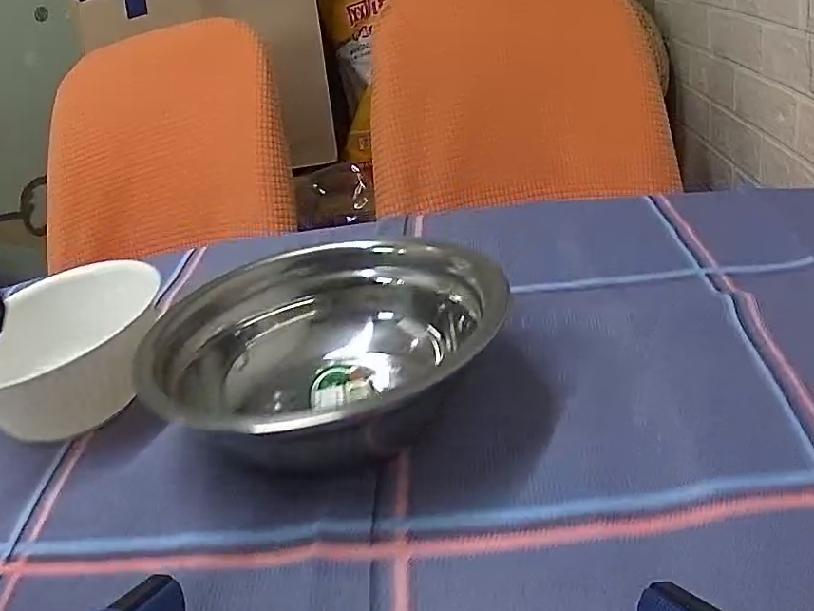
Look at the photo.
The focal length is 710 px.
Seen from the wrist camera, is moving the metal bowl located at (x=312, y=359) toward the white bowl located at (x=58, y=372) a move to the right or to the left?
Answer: left
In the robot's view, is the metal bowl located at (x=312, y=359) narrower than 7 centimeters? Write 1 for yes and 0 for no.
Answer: 0
